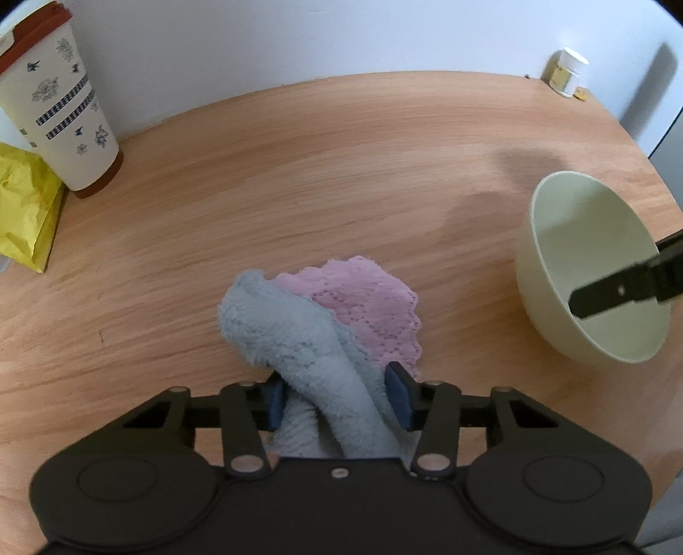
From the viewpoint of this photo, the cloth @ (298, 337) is 4.6 in away.
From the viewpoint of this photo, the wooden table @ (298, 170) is 9.0 in away.
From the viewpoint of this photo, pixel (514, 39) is 10.3 in away.
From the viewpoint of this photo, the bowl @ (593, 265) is 6.5 in away.
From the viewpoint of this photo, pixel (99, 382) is 6.4 in away.
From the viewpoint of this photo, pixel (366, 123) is 9.9 in away.
